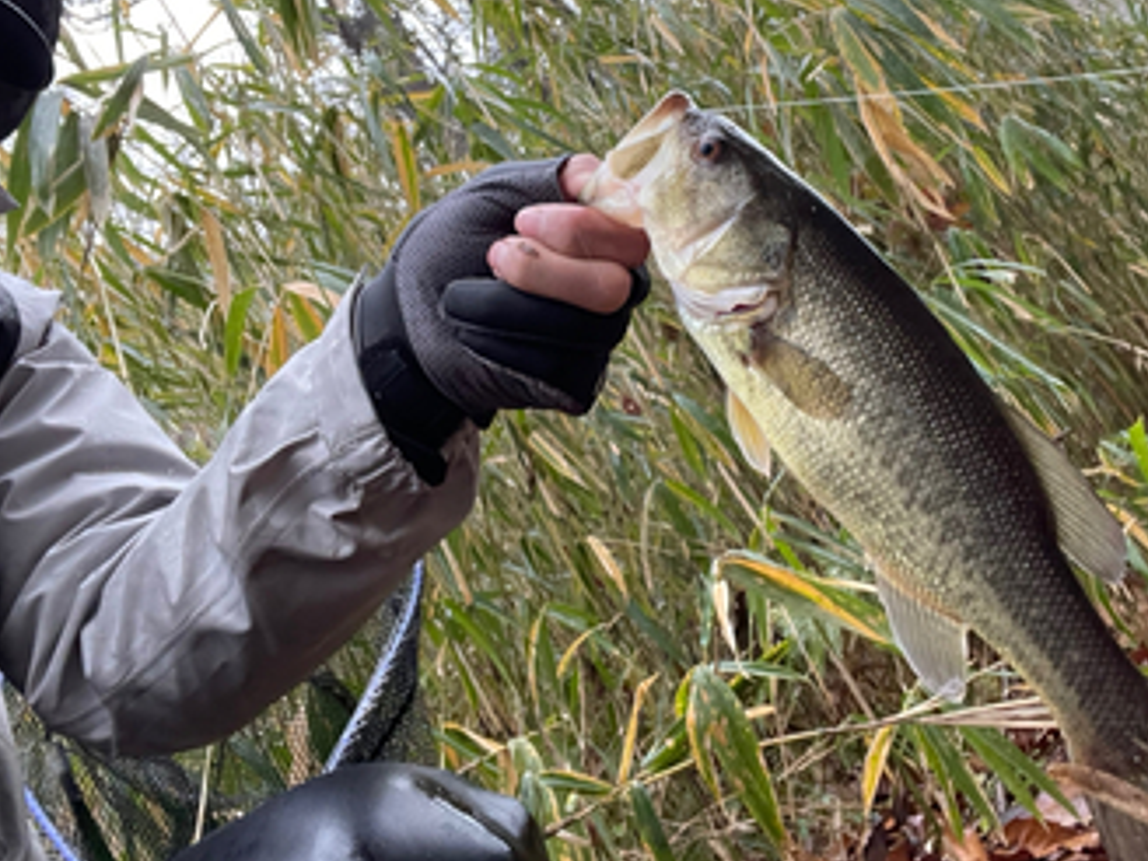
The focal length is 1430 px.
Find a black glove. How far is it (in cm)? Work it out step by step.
Position in the image: (477, 323)
Endpoints: (407, 456), (561, 159)
Size in pixels = √((561 − 407)² + (456 − 159)²) = 335 px
Actual size ≈ 14.9 cm
Depth = focal length × actual size ÷ size in pixels = 1430 × 14.9 ÷ 335 = 63.6 cm
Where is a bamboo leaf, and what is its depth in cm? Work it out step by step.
Position in the image: (729, 750)
Endpoints: (694, 670), (782, 848)
Size in pixels = √((782 − 694)² + (848 − 670)²) = 199 px
Actual size ≈ 11.5 cm
Depth = focal length × actual size ÷ size in pixels = 1430 × 11.5 ÷ 199 = 82.6 cm
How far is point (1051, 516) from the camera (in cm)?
60.0
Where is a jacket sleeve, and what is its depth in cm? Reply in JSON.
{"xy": [187, 540], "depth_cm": 70.4}
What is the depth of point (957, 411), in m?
0.58
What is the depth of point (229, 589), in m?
0.69
